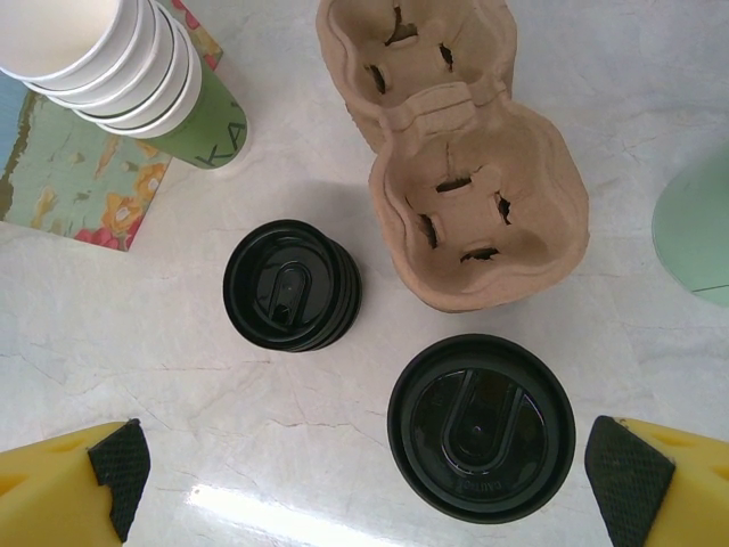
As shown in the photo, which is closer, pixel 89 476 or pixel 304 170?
pixel 89 476

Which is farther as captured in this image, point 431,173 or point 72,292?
point 72,292

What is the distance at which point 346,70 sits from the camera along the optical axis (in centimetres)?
25.4

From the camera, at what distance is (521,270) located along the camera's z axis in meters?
0.23

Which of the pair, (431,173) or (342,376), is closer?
(431,173)

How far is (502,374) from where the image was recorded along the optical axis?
0.677ft

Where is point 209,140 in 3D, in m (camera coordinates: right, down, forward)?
(-0.115, -0.103, 0.341)

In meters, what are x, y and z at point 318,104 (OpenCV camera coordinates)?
(-0.035, -0.148, 0.386)

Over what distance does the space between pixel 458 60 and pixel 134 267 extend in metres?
0.33

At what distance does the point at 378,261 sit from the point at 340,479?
16.9cm

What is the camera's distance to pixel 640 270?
12.10 inches

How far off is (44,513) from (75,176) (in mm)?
350

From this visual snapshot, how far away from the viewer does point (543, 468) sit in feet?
0.65

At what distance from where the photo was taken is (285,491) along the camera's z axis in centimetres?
34.7

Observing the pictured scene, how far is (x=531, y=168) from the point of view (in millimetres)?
247

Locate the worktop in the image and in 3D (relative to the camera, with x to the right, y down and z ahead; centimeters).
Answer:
(171, 388), at (-16.2, 9.7, 38.4)

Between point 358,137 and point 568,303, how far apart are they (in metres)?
0.21

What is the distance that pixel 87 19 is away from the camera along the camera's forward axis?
247 mm

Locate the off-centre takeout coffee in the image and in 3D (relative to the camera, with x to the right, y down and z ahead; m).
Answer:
(481, 424), at (0.057, 0.070, 0.209)
